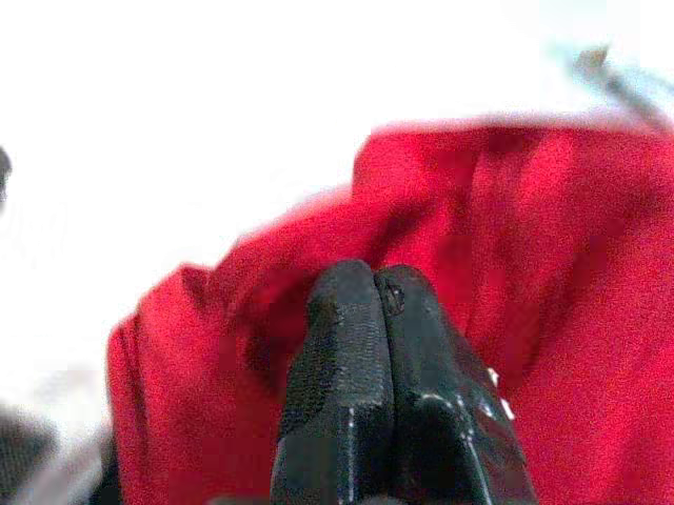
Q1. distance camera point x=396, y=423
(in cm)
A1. 5.9 cm

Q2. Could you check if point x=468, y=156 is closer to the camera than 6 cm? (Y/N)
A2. N

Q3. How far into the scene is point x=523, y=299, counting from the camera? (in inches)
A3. 4.1 in

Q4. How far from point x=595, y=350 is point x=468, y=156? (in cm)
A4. 6.8 cm

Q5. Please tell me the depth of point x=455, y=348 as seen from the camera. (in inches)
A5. 2.5 in

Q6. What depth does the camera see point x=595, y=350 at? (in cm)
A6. 8.8 cm

